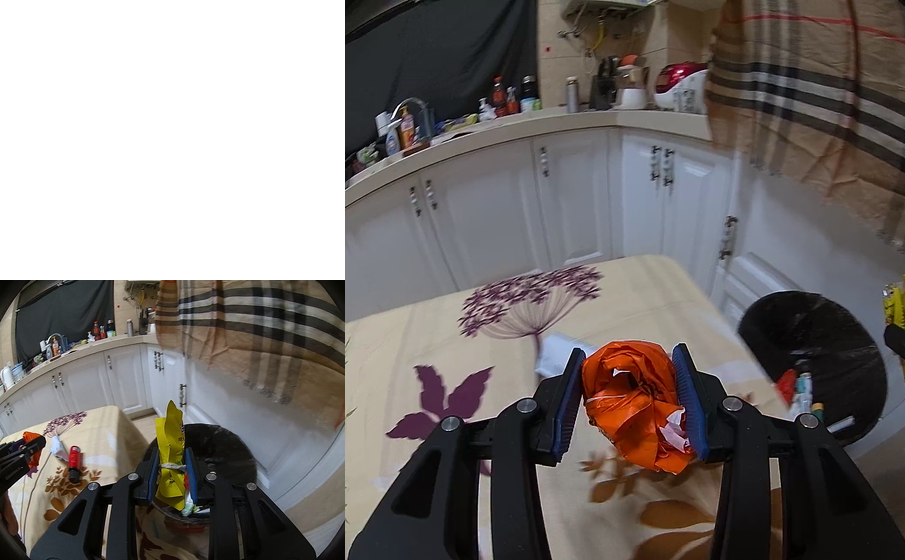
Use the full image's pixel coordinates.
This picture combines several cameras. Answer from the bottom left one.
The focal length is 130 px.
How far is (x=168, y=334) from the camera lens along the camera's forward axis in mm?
427

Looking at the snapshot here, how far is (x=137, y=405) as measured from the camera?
48.86 inches

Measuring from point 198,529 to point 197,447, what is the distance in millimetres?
355

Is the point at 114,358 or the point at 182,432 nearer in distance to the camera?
the point at 182,432

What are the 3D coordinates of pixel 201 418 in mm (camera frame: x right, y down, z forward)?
(117, 0, 539)

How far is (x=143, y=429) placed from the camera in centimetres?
118.4

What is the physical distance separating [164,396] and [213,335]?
0.67 meters

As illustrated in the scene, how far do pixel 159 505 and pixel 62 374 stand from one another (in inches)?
44.41

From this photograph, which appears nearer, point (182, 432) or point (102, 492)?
point (102, 492)

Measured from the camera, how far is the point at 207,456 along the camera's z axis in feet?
1.36

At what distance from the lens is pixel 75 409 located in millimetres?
949

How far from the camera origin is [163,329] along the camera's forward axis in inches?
16.16

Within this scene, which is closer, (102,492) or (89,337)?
(102,492)

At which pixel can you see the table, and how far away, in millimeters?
[103, 431], 261 millimeters

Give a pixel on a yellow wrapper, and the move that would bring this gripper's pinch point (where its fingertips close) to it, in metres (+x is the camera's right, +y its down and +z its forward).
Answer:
(170, 435), offset (-0.004, -0.022, -0.017)

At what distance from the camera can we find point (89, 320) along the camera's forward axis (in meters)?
0.97

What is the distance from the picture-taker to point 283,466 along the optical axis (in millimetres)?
227

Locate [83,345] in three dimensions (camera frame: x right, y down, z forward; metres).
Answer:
(-1.012, -0.822, 1.071)

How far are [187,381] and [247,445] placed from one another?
366 mm
